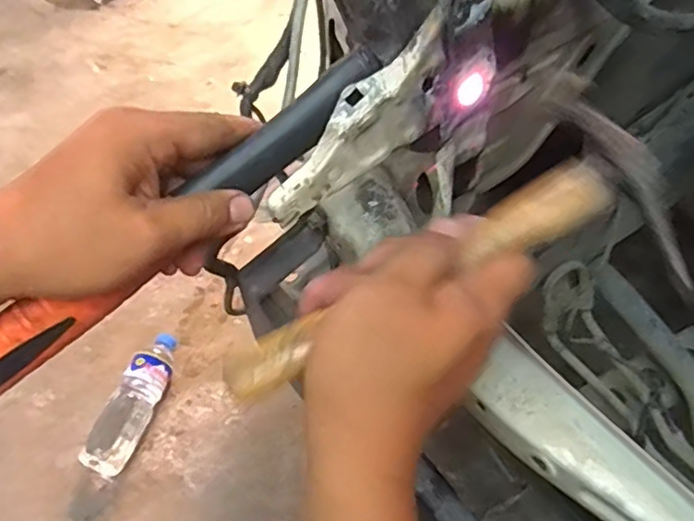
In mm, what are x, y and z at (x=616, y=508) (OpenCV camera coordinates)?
(151, 139, 344)

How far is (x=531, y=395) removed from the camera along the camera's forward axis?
383 mm

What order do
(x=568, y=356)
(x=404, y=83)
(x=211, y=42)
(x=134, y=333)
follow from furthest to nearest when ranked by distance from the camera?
1. (x=211, y=42)
2. (x=134, y=333)
3. (x=568, y=356)
4. (x=404, y=83)

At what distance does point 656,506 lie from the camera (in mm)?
335

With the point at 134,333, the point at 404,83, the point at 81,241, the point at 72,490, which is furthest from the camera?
the point at 134,333

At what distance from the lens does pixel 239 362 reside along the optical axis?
328mm

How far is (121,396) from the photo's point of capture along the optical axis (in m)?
0.893

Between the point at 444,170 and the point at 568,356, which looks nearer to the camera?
the point at 444,170

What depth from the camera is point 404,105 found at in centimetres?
35.1

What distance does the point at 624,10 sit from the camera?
0.476m

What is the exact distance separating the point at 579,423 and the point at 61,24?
1.573 meters

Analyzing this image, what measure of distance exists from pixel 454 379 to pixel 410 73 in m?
0.167

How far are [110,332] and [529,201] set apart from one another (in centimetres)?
91.3

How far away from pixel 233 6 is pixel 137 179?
1407 mm

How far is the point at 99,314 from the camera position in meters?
0.359

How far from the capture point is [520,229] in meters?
0.312

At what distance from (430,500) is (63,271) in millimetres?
280

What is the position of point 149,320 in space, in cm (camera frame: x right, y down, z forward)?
(-32.0, 9.7, 104.2)

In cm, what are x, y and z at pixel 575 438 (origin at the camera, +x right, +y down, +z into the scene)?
(13.6, 10.5, 36.5)

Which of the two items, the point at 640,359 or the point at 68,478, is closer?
the point at 640,359

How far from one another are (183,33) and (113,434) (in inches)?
39.29

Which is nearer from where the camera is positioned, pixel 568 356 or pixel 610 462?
pixel 610 462

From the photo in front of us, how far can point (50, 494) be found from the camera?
2.823 feet
